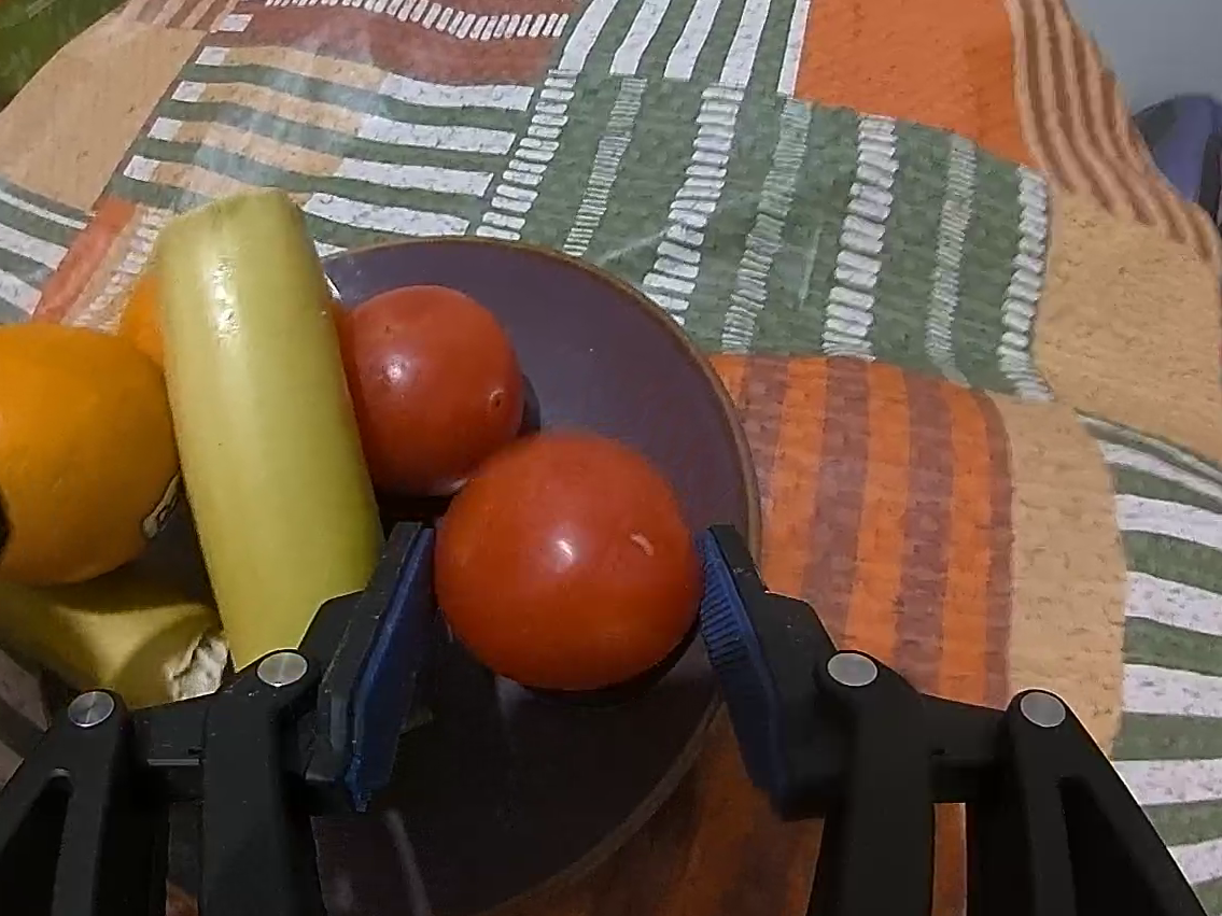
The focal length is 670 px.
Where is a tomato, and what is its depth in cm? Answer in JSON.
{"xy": [565, 550], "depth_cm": 10.0}
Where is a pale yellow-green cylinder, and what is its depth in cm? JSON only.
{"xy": [271, 463], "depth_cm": 11.0}
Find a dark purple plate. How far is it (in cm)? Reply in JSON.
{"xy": [517, 788], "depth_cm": 10.9}
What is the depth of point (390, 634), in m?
0.09
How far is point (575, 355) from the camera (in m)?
0.17
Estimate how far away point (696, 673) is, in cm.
11.7
